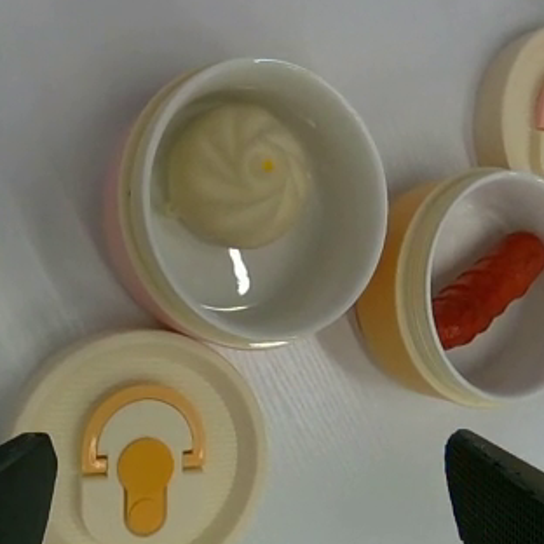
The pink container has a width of 112 millimetres.
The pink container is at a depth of 312 millimetres.
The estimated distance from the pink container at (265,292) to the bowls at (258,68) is 96 millimetres.
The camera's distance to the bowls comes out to 260 millimetres.
